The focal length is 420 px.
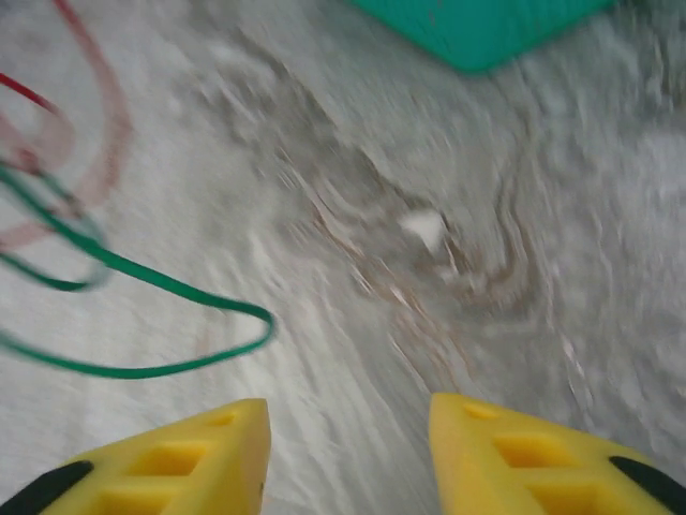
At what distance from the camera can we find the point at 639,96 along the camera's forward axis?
21.4 cm

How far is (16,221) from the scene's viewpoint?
246 millimetres

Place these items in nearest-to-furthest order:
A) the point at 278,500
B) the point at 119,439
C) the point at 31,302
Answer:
the point at 278,500 < the point at 119,439 < the point at 31,302

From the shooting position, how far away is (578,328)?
15.5 centimetres

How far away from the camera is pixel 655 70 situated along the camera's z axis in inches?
8.76

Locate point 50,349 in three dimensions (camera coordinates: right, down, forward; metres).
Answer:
(-0.135, 0.042, 0.191)

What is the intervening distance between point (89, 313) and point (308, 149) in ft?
0.457

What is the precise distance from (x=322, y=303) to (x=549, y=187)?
0.117 m

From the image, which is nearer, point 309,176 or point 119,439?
point 119,439

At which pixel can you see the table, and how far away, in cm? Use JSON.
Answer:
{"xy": [450, 161], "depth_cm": 21.2}

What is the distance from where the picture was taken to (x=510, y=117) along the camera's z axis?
8.73 inches

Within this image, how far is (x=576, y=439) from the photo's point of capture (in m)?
0.069

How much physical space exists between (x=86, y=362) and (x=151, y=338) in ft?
0.101

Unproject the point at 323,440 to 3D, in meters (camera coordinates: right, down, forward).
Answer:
(-0.008, 0.065, 0.149)

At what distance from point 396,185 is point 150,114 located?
18.5cm

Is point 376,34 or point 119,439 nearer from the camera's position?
point 119,439

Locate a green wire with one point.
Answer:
[162, 283]

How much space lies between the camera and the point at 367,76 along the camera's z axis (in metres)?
0.264

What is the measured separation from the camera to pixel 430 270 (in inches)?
7.06
